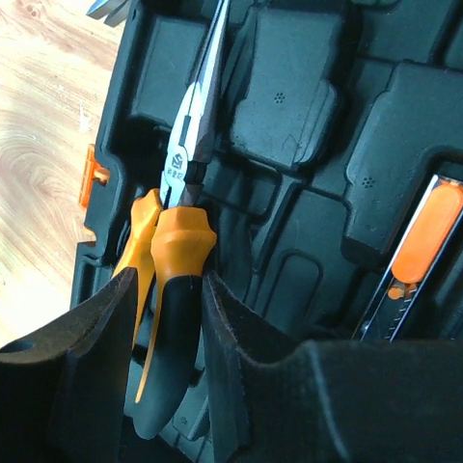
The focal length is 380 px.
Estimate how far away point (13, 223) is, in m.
0.269
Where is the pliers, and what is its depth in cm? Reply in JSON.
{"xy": [171, 241], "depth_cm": 12.9}
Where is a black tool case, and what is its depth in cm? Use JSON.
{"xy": [355, 100], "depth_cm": 12.1}
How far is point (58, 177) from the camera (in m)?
0.234
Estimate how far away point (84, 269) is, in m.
0.180
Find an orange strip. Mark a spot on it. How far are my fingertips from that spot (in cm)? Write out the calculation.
Where the fingertips would meet: pixel (168, 278), depth ≈ 14.9 cm
Orange strip: pixel (434, 222), depth ≈ 9.9 cm
Ahead = object depth - fingertip depth = 9.9 - 14.9 = -5.0 cm
Right of the fingertips ≈ 7.3 cm
Down from the fingertips ≈ -2.1 cm
Distance = √(ahead² + right² + down²) = √((-5.0)² + 7.3² + (-2.1)²) = 9.1 cm
